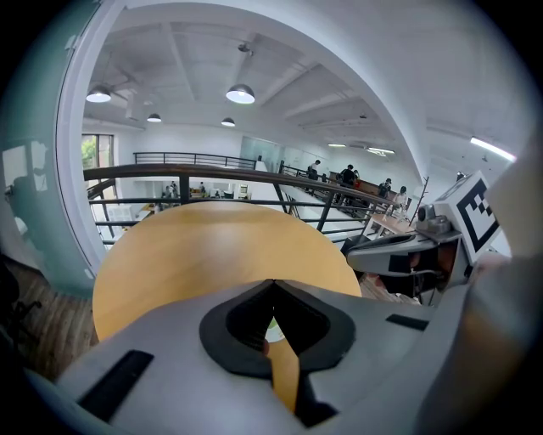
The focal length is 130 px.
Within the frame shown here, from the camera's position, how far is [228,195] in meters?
6.210

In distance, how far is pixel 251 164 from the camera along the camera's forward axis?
6331mm

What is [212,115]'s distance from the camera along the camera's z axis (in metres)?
4.406

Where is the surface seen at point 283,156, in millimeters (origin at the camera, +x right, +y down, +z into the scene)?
(720, -3287, 6692)

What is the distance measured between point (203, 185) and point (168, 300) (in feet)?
20.713

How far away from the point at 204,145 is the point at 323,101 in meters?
5.190

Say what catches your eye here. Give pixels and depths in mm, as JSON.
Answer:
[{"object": "dish", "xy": [271, 328], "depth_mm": 232}]

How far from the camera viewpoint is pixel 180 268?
327 millimetres

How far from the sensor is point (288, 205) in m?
1.108

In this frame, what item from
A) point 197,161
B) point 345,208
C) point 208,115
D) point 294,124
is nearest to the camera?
point 345,208

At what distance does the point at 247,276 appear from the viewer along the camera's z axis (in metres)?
0.364

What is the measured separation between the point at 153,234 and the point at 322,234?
2.718ft

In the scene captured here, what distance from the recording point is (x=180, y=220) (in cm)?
54.3

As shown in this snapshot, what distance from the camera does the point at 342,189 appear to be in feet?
4.254

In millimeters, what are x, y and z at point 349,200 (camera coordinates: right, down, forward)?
(2704, -518, 3954)

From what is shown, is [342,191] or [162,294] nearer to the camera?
[162,294]

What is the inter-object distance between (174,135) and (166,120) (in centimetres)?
76.5

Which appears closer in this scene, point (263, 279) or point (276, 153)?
point (263, 279)
